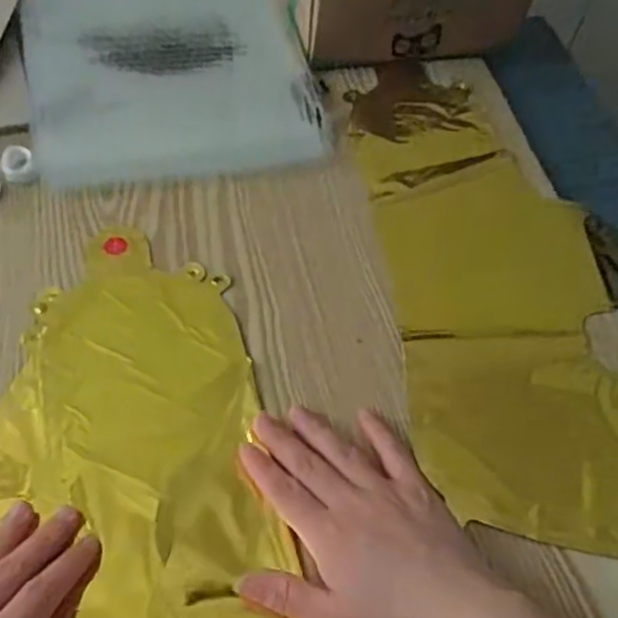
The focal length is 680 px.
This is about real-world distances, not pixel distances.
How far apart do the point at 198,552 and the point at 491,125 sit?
0.390m

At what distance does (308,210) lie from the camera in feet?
1.607

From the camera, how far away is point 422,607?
1.011ft

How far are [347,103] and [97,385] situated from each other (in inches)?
11.81

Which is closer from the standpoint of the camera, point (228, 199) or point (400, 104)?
point (228, 199)

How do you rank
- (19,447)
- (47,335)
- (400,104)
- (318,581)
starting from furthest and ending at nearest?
(400,104) > (47,335) > (19,447) > (318,581)

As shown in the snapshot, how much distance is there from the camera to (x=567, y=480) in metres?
0.395

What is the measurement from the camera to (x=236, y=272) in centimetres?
45.5

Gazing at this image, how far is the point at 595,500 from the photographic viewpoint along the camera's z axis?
388 mm

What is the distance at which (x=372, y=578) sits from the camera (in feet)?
1.045

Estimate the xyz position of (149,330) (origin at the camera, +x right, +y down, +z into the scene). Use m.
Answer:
(-0.099, 0.014, 0.421)

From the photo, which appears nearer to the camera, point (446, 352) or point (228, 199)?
point (446, 352)

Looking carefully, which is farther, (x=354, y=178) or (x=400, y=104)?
(x=400, y=104)

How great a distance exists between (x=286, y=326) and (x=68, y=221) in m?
0.167

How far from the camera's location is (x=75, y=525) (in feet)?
1.137

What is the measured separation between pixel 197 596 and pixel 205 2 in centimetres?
47.8

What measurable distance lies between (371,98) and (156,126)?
0.564ft

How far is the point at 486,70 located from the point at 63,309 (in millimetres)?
397

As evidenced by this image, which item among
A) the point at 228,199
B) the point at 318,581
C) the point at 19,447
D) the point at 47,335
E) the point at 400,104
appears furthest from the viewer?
the point at 400,104

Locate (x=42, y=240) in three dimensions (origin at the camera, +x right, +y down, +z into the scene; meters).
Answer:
(-0.177, -0.045, 0.451)

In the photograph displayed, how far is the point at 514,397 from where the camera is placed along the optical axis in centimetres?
42.1

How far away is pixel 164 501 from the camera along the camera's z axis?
1.180 ft

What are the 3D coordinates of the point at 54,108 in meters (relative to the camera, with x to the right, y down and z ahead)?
(-0.188, -0.146, 0.508)
